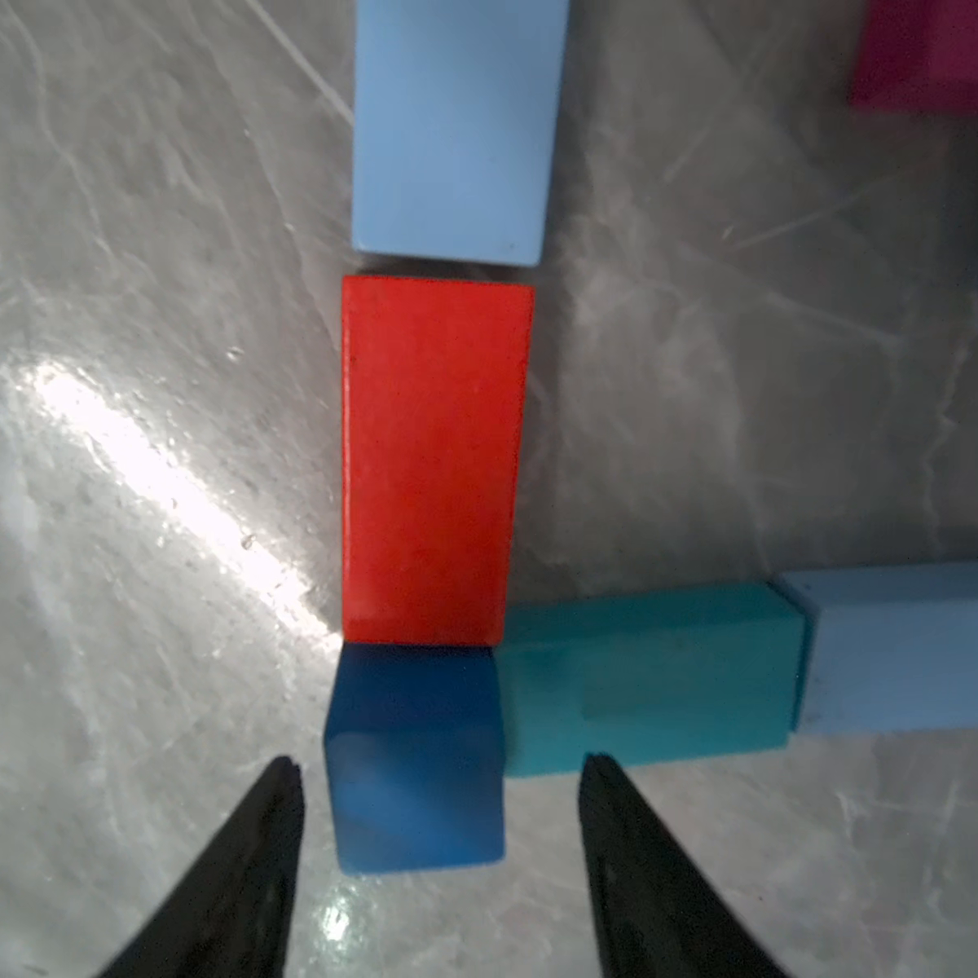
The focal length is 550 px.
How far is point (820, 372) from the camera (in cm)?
10.4
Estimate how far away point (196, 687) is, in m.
0.121
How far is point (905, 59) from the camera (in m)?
0.080
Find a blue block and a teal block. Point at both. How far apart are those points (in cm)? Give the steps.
Blue block: pixel (458, 63), depth: about 7.5 cm
Teal block: pixel (648, 677), depth: about 10.8 cm
Difference in the image plane: about 9.8 cm
Depth difference = 10.8 - 7.5 = 3.3 cm
Straight-line distance = sqrt(difference in the image plane^2 + depth difference^2) = sqrt(9.8^2 + 3.3^2) = 10.3 cm
